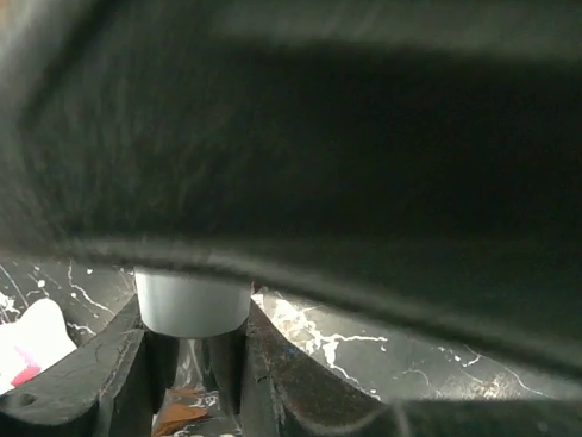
Based on this photo, what's the distance between the surface at [402, 357] and the surface at [45, 292]? A rough figure will do. -> approx. 326 millimetres
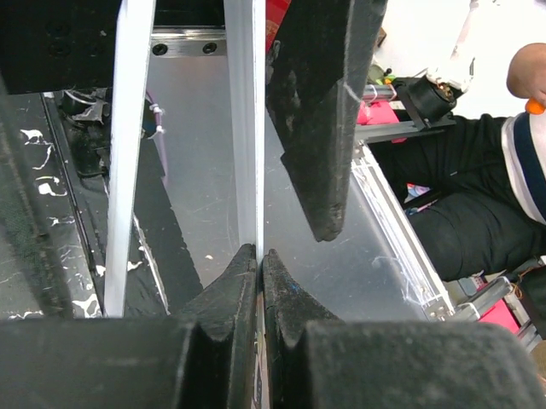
Based on this photo, what's the distance between the surface at [58, 146] and the surface at [394, 298]? A rough figure will do. -> approx. 581 millimetres
